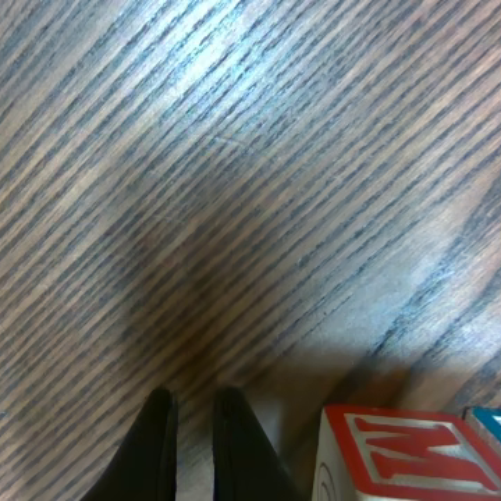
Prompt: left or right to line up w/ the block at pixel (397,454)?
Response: Right.

